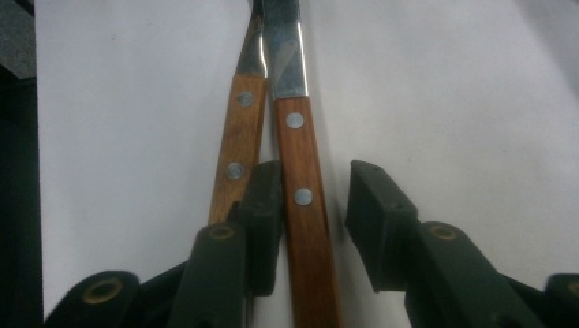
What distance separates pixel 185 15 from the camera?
13.3 cm

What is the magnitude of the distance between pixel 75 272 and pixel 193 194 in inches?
2.02

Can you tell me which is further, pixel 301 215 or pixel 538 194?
pixel 538 194

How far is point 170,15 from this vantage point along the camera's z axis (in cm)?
13.4

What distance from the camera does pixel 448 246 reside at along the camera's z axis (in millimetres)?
63

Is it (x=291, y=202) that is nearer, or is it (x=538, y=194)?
(x=291, y=202)

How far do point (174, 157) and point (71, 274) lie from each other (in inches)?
2.22

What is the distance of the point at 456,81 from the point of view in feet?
0.399

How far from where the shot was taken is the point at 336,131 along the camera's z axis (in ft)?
0.388

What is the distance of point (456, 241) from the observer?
0.212ft

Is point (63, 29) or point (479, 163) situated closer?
point (479, 163)

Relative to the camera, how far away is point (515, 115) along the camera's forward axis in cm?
11.7

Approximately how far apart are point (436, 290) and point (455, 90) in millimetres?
93

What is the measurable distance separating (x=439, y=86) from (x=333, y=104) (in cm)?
4.4

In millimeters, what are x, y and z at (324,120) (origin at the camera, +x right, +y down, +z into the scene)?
(14, -17, 120)

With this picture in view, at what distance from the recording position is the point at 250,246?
0.225 ft

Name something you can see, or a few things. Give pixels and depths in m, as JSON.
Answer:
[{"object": "redder handle", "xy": [301, 205], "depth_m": 0.086}, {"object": "paler handle", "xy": [239, 152], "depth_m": 0.094}]

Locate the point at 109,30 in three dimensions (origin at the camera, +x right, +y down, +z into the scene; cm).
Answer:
(-8.1, -6.0, 13.3)
